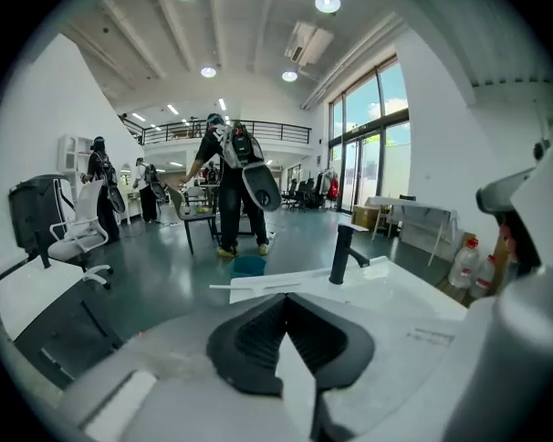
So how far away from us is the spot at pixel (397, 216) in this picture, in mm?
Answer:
1802 millimeters.
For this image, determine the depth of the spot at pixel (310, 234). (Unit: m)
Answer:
2.230 meters.
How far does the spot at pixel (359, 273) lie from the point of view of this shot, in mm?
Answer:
405 millimeters.
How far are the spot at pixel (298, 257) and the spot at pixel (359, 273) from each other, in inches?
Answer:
43.0 inches.
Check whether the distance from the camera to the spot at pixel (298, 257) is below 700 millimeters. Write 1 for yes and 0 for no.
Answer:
0
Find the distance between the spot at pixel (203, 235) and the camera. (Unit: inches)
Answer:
78.0 inches.
